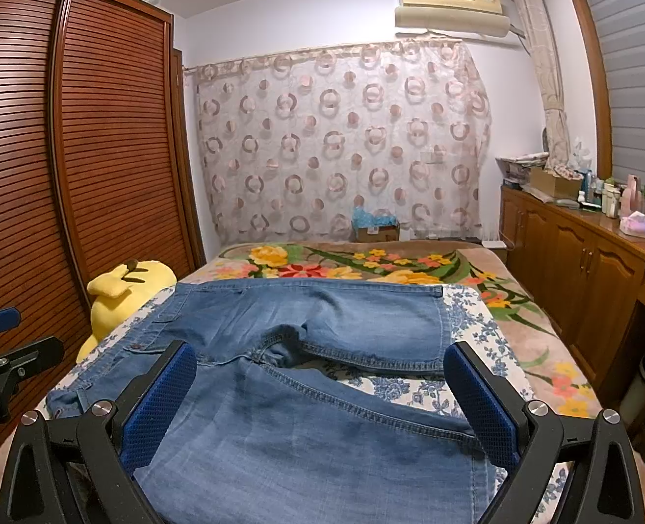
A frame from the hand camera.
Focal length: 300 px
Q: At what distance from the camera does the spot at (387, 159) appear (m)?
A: About 2.02m
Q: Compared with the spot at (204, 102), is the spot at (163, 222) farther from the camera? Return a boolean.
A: False
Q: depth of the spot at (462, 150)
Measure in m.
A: About 1.86m
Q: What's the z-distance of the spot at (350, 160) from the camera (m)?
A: About 2.07m
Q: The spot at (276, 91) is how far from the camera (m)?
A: About 1.98m
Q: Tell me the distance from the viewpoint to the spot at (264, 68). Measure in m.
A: About 1.93m
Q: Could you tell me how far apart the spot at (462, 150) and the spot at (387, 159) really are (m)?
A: About 0.54m
